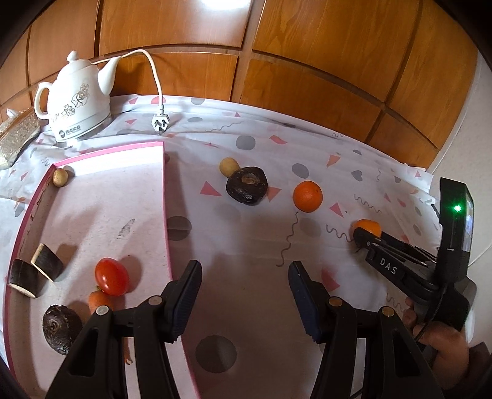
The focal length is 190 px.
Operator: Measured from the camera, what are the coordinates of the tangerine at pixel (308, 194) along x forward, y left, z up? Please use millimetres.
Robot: (217, -77, 23)
